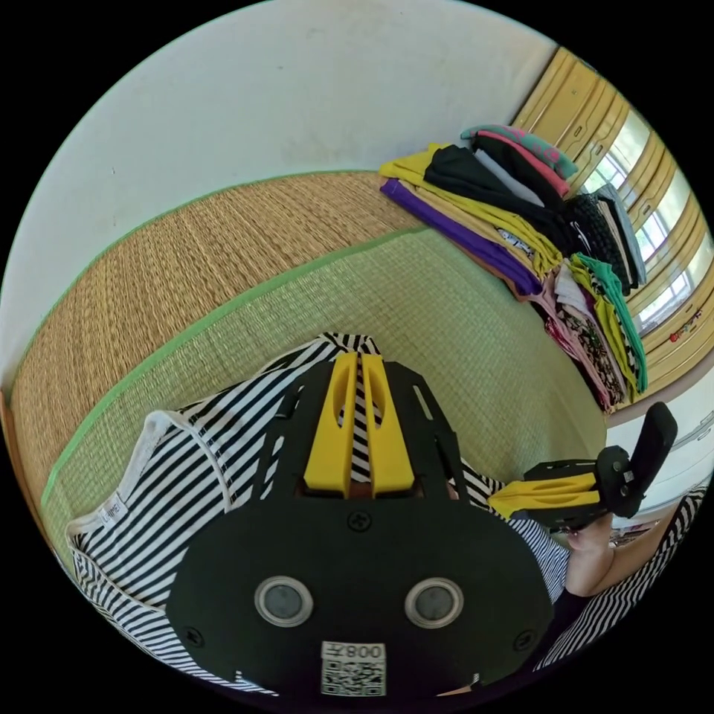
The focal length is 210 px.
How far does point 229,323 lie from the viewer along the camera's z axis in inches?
8.79

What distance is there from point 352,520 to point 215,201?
557 millimetres

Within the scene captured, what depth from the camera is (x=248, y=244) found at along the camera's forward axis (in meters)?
0.277

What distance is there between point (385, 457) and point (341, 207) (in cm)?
49.2

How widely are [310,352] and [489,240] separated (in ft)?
1.584

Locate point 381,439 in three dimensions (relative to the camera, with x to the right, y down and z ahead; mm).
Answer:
(7, 29, 75)

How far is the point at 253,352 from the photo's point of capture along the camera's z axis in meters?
0.221

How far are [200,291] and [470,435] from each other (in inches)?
16.72

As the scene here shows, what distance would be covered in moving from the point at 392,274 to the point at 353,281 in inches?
3.05

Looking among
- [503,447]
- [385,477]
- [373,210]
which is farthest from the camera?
[373,210]

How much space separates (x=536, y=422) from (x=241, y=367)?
49.2cm

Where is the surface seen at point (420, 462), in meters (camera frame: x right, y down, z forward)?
(0.021, 0.035, 0.067)

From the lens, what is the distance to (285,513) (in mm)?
47

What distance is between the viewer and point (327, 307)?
0.273 meters

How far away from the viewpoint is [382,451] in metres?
0.071

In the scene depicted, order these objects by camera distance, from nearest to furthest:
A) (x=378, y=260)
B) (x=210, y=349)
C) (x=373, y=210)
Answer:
(x=210, y=349)
(x=378, y=260)
(x=373, y=210)

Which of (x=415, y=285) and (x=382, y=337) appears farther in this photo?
(x=415, y=285)

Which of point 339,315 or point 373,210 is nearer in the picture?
point 339,315

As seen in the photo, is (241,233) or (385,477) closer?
(385,477)

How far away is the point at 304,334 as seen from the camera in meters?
0.249

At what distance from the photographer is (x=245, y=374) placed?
0.209m

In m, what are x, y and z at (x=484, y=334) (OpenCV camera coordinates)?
(0.228, -0.053, 0.345)

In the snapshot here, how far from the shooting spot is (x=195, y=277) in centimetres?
23.1
